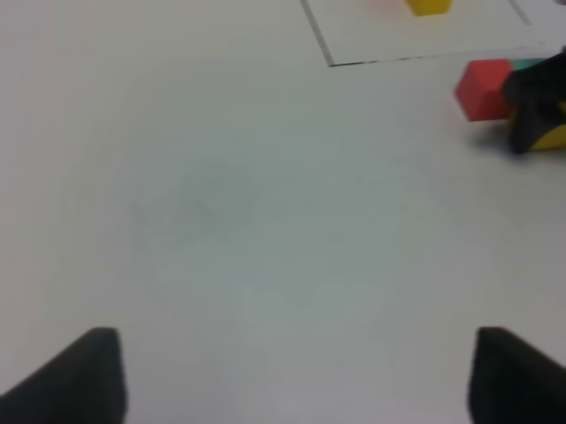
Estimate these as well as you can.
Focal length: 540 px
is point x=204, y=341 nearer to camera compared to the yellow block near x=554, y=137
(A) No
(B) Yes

B

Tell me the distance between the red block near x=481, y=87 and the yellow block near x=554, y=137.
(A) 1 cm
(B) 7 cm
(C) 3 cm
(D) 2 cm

B

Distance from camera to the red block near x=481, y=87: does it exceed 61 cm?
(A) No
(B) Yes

A

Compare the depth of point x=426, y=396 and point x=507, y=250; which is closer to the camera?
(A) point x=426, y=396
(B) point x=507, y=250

A

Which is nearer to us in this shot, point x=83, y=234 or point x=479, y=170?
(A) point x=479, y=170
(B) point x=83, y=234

B

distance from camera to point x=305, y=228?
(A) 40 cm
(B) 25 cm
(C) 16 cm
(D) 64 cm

A

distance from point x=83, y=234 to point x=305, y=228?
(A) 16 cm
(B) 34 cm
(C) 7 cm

A

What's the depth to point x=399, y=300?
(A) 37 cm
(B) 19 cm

A

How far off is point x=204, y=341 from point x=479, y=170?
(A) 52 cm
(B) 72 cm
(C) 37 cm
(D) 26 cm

D

